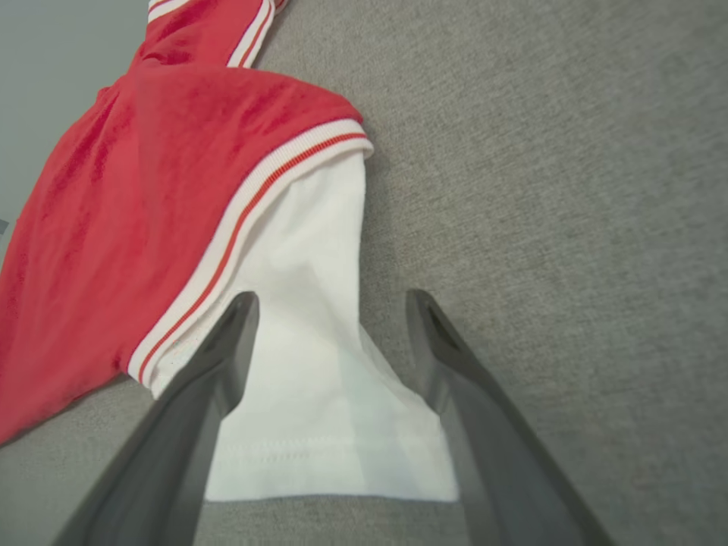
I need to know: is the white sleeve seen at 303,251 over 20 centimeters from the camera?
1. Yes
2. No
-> 2
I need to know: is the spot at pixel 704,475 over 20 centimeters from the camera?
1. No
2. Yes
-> 1
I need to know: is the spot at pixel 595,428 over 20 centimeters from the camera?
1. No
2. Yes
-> 1
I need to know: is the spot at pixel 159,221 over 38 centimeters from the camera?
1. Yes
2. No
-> 2
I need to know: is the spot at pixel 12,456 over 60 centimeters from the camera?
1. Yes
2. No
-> 2
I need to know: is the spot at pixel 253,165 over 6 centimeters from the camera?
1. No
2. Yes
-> 2
